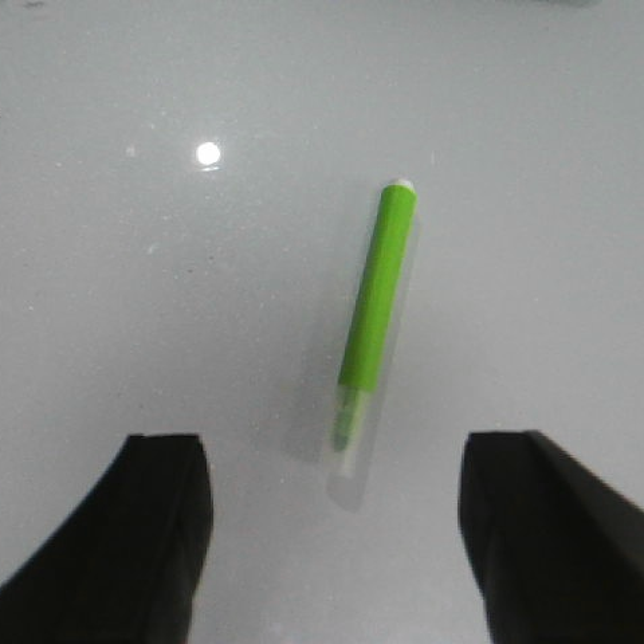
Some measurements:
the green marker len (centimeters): 12.4
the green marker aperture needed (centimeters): 1.5
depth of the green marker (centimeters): 28.0
